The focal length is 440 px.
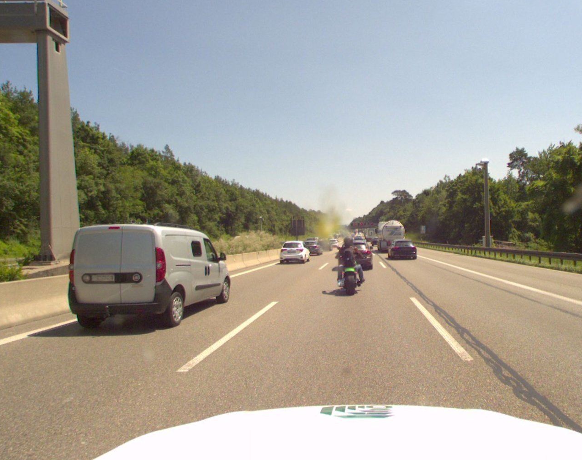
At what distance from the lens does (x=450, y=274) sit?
17.6 metres

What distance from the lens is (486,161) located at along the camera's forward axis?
36752mm

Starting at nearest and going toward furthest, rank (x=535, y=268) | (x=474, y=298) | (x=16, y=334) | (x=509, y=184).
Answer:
(x=16, y=334)
(x=474, y=298)
(x=535, y=268)
(x=509, y=184)

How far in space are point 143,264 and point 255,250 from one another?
75.4 feet

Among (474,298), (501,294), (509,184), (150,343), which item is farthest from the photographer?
(509,184)

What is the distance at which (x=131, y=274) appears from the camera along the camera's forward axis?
7.69 metres

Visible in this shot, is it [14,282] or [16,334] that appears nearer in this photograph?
[16,334]

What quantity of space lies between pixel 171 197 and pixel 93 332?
7637 cm

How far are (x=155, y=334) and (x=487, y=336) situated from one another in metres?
5.48

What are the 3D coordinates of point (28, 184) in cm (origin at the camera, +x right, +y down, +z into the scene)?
(-2434, -424, 4597)

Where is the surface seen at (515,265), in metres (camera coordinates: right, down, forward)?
(11.74, 1.85, 21.60)

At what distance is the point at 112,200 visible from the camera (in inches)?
2512

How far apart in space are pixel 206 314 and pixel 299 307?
2038 millimetres

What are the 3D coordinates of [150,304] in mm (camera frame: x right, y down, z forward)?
(-2245, 1224, 7697)

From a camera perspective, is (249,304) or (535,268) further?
(535,268)

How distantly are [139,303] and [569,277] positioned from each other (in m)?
14.4

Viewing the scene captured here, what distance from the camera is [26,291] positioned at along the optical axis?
32.1ft

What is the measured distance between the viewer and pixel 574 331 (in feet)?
21.1

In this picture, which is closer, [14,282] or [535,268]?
[14,282]

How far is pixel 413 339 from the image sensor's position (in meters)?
6.48

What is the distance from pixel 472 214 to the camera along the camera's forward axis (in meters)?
66.0

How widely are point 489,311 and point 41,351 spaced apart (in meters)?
7.84

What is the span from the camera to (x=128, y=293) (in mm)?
7686
